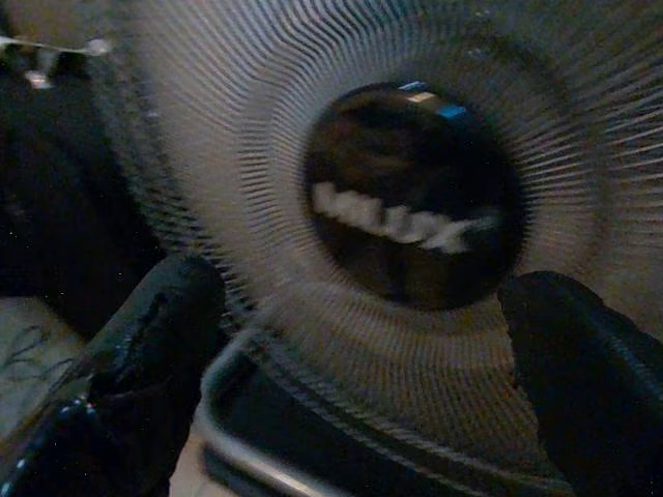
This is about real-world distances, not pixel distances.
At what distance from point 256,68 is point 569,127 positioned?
142 mm

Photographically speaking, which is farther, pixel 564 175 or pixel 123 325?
pixel 564 175

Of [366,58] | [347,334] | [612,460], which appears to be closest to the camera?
[612,460]

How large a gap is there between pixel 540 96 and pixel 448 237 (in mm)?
54

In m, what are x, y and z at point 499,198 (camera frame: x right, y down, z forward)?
(0.058, -0.016, 0.144)

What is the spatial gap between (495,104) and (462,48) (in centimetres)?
2.3

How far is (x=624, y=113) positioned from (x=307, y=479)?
31.6cm

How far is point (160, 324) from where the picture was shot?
69 mm

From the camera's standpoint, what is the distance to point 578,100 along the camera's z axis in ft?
0.411

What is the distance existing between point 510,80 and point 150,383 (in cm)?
13.3

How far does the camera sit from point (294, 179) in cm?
21.3

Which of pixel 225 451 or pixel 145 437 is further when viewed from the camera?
pixel 225 451

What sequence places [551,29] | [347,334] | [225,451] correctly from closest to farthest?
[551,29]
[347,334]
[225,451]

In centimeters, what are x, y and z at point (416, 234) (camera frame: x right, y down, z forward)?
(3.2, -0.3, 15.9)

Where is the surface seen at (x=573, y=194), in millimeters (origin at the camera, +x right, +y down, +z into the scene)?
(81, -16, 139)

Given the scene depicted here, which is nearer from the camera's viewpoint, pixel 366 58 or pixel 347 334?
pixel 366 58

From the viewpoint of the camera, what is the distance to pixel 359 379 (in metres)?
0.273

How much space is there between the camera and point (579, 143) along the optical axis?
0.131 meters

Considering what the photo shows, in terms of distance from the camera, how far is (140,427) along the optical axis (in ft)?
0.210

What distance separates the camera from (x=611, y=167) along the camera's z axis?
13.0cm

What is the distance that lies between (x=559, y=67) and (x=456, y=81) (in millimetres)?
32

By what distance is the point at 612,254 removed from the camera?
0.142 m

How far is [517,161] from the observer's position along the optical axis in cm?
14.1
